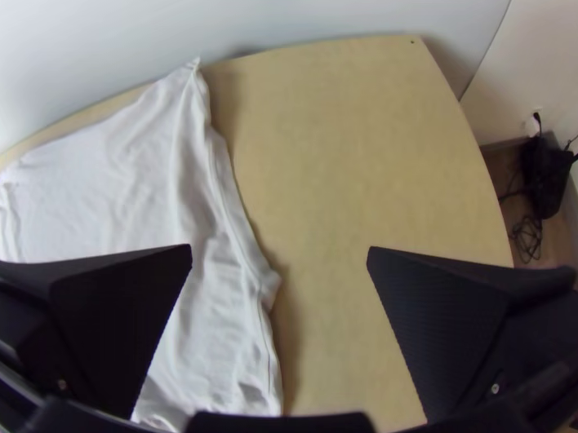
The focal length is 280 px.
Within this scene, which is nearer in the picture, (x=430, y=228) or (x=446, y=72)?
(x=430, y=228)

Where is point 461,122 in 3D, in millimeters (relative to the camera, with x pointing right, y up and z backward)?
(238, 120, -315)

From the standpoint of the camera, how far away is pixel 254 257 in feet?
1.001

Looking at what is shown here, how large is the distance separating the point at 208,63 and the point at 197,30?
0.240 ft

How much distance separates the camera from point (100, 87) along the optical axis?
401mm

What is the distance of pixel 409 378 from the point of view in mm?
252

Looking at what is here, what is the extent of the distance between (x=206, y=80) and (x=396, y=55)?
29.6cm

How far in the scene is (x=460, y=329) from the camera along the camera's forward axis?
57mm

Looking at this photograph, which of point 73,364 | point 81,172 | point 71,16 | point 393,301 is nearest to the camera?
point 73,364

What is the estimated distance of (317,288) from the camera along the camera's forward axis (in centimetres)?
29.0

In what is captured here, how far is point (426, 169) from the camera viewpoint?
0.307m

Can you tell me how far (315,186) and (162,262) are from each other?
25.1cm

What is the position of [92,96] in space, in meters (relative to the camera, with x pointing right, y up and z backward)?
(-0.387, 0.223, -0.413)

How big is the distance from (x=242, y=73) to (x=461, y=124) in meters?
0.324

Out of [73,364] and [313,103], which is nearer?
[73,364]

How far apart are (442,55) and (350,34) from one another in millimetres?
252

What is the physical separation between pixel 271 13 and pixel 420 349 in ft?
1.484

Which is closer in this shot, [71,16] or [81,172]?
[71,16]

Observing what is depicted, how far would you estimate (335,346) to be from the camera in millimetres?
273

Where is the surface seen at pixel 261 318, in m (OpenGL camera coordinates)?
(-0.028, -0.109, -0.284)

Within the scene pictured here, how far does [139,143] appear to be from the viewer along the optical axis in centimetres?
36.4

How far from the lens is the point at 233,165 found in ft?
1.103

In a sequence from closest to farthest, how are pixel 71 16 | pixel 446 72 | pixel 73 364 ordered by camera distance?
pixel 73 364 → pixel 71 16 → pixel 446 72
